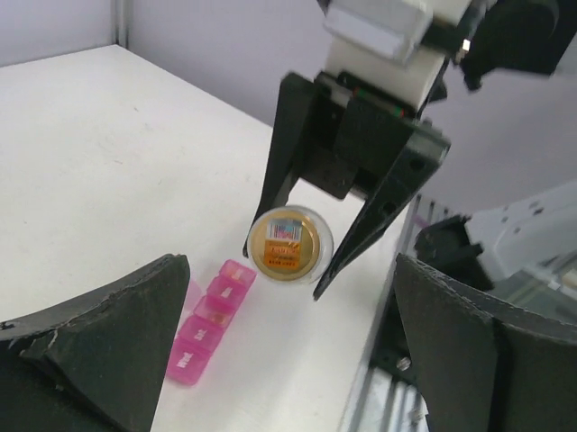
For this image, determine the depth of the pink pill-organizer strip at pixel [209, 334]. Answer in a sentence. It's roughly 0.343 metres from the lens.
For this image, determine the depth of the point at [82, 309]. Answer in a sentence. It's roughly 0.086 metres from the lens.
For this image, determine the depth of the point at [402, 336]. Answer in a sentence. It's roughly 0.435 metres from the lens.
For this image, determine the depth of the point at [248, 74]. Answer in a sentence. It's roughly 0.704 metres from the lens.
For this image, determine the depth of the point at [562, 314]. Answer in a sentence. It's roughly 0.600 metres from the lens.
For this image, determine the depth of the point at [388, 391]. Answer in a sentence. It's roughly 0.388 metres from the lens.
Estimate the real-world distance between the point at [248, 74] and the pink pill-organizer strip at pixel [209, 334]. Tell me briefly. Estimated: 0.541 metres.
